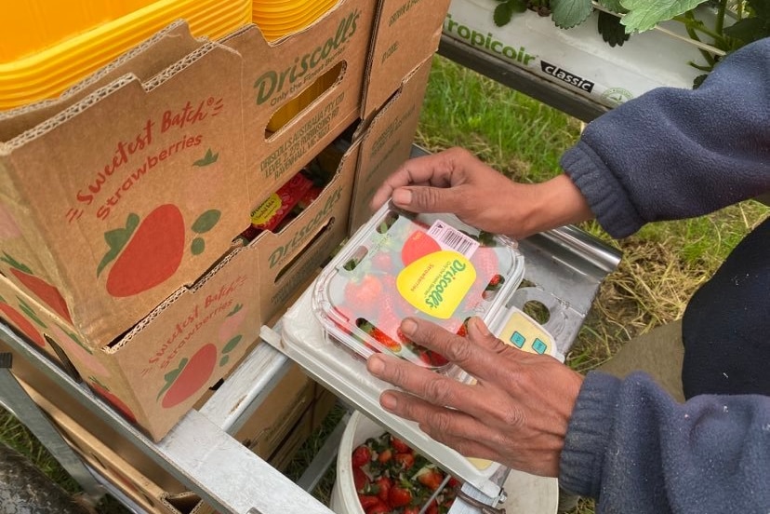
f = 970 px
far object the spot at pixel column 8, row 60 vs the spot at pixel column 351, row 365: The spot at pixel column 351, row 365.
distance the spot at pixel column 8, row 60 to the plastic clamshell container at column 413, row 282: 0.352 m.
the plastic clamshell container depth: 0.762 m.
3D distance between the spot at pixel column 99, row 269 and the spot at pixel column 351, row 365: 0.239 m.
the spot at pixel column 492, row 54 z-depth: 1.012 m.
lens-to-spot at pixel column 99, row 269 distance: 0.567 m.
